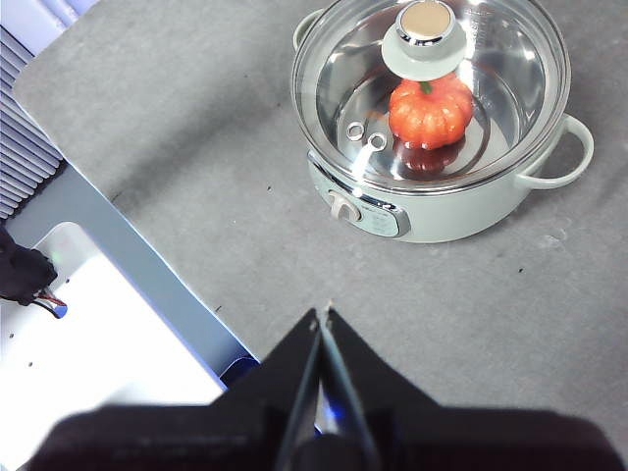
Input: If you measured from the camera, how much farther would pixel <171, 350> be than the pumpkin at <431, 110>?
(A) 78 mm
(B) 138 mm
Output: A
Input: Pixel <24, 266> is how far from the camera?
(A) 297 mm
(B) 171 mm
(C) 99 mm
(D) 513 mm
Output: D
Input: Calculate the distance from pixel <260, 224> to the pumpkin at <431, 110>.
(A) 122 mm
(B) 235 mm
(C) 64 mm
Output: B
Input: Guess how far pixel <218, 294> is from the lens.
(A) 58 mm
(B) 247 mm
(C) 509 mm
(D) 120 mm
Output: C
Input: What's the distance to pixel <130, 309> from the camera position?
(A) 316 mm
(B) 519 mm
(C) 117 mm
(D) 192 mm
Output: B
